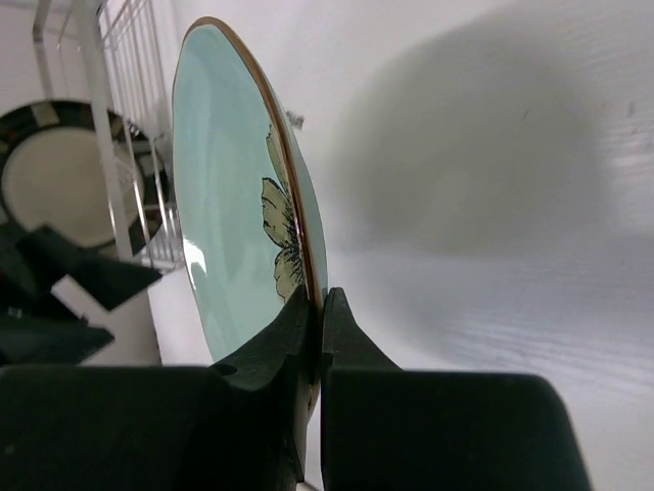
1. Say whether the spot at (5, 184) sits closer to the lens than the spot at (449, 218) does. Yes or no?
no
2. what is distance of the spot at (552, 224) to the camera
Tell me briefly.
Depth: 209 mm.
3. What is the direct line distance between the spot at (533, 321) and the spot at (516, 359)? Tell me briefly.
It comes to 28 mm.
